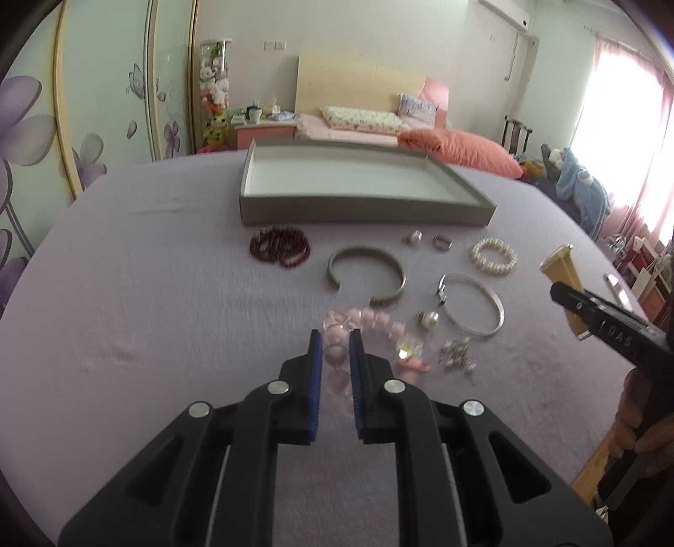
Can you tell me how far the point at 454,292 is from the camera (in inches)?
8.70

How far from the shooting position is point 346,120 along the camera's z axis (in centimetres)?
162.8

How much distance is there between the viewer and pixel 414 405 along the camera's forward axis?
2.51 inches

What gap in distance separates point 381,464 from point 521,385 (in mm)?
132

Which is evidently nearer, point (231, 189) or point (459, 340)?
point (459, 340)

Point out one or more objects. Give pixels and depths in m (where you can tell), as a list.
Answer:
- grey tray (362, 210): 0.269 m
- silver bangle (471, 304)

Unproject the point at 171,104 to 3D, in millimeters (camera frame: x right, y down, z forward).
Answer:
(-1079, -1114, 1160)

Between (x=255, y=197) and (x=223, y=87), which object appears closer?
(x=255, y=197)

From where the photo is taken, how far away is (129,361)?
130 mm

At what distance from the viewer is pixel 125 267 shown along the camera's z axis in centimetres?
18.7

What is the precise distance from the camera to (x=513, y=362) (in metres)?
0.170

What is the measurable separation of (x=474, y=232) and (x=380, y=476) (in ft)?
1.006

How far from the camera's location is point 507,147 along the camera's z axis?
212.9 centimetres

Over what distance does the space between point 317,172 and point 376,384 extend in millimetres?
339

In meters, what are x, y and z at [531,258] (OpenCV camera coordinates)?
(0.282, -0.024, 0.293)

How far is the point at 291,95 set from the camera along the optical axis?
1.785 meters

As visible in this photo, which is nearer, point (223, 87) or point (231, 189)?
point (231, 189)

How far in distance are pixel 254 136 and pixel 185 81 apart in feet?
2.596
